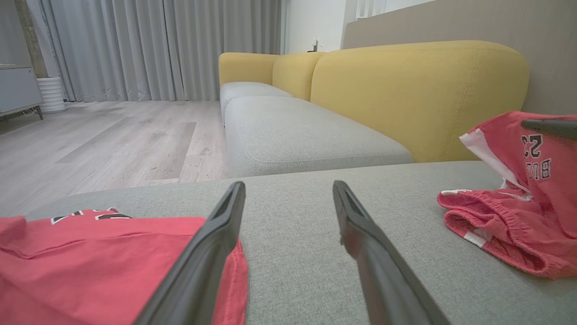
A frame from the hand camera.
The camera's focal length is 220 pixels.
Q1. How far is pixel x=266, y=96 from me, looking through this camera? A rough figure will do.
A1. 147 cm.

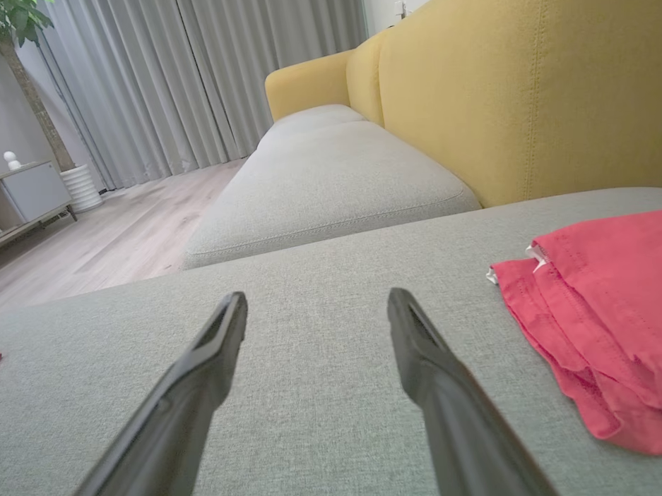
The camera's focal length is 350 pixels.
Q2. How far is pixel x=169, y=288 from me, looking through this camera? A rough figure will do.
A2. 39 cm.

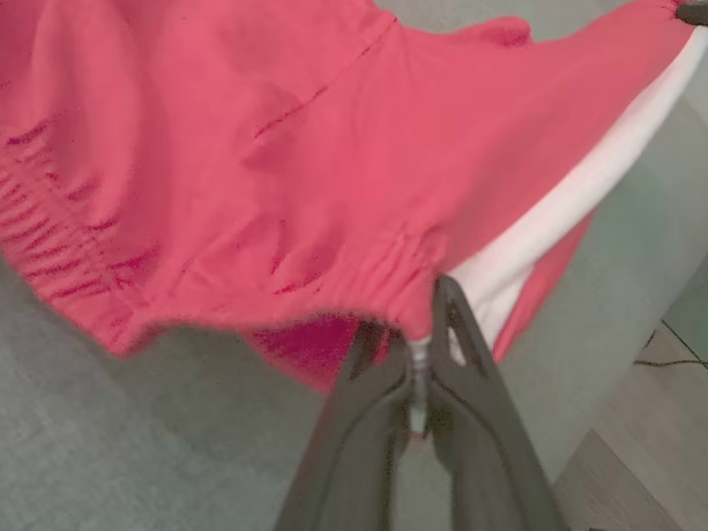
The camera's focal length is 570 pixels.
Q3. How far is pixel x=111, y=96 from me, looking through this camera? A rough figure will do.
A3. 18 cm.

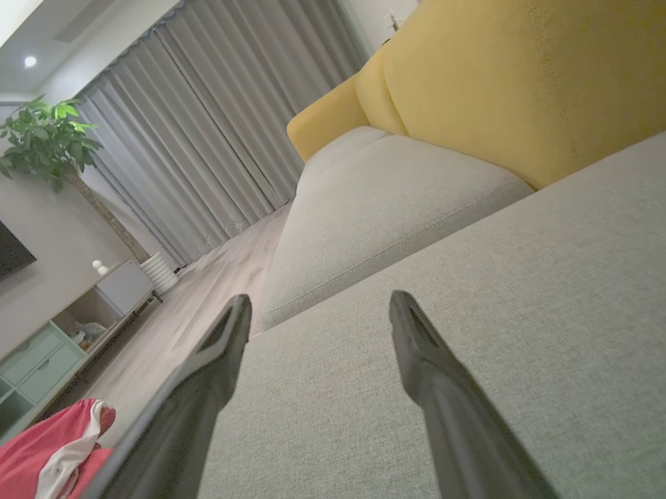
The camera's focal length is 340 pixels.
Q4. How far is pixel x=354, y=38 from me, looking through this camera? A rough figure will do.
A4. 325 cm.

